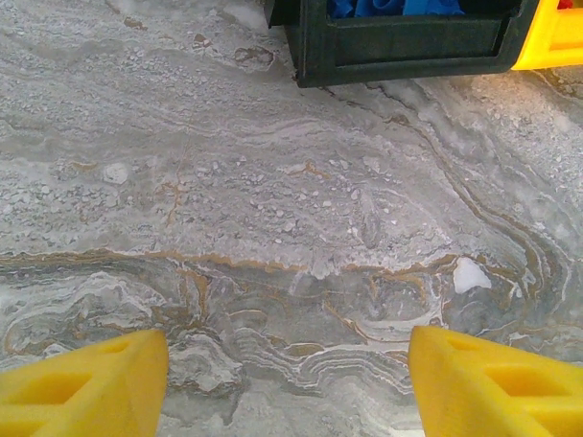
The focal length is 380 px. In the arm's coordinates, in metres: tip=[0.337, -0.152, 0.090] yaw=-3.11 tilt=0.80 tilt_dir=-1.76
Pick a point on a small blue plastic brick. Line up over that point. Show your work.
Small blue plastic brick: at (443, 3)
Where the gripper would land: (248, 343)
Offset right in the picture: about 0.092 m
Offset up in the picture: about 0.169 m
Picture right, in the arm's axes = (cos(yaw), sin(yaw)) = (cos(-3.11), sin(-3.11)) = (-1.000, -0.032)
Picture up, in the arm's axes = (-sin(yaw), cos(yaw)) = (0.032, -1.000)
Move = offset right * picture right + offset up * picture up = 0.092 * (-1.000, -0.032) + 0.169 * (0.032, -1.000) = (-0.087, -0.172) m
Goal = tip + move = (0.337, -0.152) + (-0.087, -0.172) = (0.250, -0.324) m
Distance to move = sqrt((-0.087)^2 + (-0.172)^2) = 0.193 m
Lined up before moving (within 0.02 m)? 0.193 >= 0.02, so no
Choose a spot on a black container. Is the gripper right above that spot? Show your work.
Black container: at (340, 51)
Where the gripper would land: (248, 343)
Offset right in the picture: about 0.032 m
Offset up in the picture: about 0.124 m
Picture right, in the arm's axes = (cos(yaw), sin(yaw)) = (cos(-3.11), sin(-3.11)) = (-1.000, -0.032)
Picture up, in the arm's axes = (-sin(yaw), cos(yaw)) = (0.032, -1.000)
Move = offset right * picture right + offset up * picture up = 0.032 * (-1.000, -0.032) + 0.124 * (0.032, -1.000) = (-0.028, -0.125) m
Goal = tip + move = (0.337, -0.152) + (-0.028, -0.125) = (0.309, -0.277) m
Distance to move = sqrt((-0.028)^2 + (-0.125)^2) = 0.128 m
Lined up (within 0.02 m)? 0.128 >= 0.02, so no
